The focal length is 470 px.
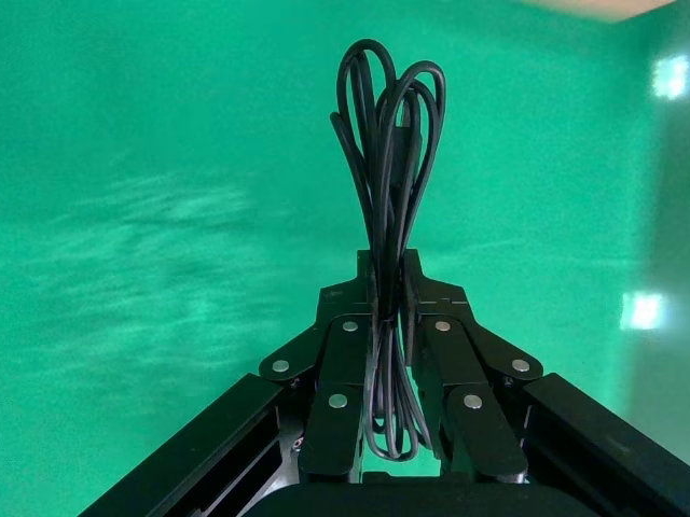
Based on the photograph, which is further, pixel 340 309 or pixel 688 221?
pixel 688 221

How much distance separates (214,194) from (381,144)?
15.6cm

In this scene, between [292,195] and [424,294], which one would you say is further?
[292,195]

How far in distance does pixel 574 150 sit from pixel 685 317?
0.596 ft

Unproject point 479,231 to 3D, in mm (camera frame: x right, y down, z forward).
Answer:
(91, -19, 315)

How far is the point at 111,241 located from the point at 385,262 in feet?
0.59

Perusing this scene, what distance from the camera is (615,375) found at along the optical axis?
365 mm

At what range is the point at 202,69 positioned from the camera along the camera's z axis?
0.847 feet

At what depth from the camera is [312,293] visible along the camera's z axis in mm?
290

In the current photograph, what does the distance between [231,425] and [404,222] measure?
0.08 metres

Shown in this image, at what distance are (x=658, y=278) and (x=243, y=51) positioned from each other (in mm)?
348

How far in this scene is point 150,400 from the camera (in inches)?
10.74

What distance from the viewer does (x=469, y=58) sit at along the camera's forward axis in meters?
0.30

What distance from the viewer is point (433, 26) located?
28.9cm

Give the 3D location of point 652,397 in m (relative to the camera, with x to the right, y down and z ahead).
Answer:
(0.257, 0.117, 0.380)

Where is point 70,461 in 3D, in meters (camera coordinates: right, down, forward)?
(-0.154, 0.114, 0.266)

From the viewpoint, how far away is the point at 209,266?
0.27m

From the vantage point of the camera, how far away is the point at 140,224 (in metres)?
0.26

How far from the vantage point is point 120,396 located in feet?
0.88

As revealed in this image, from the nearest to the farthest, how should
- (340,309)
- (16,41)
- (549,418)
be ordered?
(549,418) → (340,309) → (16,41)

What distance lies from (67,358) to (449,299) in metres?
0.23

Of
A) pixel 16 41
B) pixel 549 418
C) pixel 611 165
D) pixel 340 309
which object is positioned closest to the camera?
pixel 549 418

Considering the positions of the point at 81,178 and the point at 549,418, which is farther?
the point at 81,178
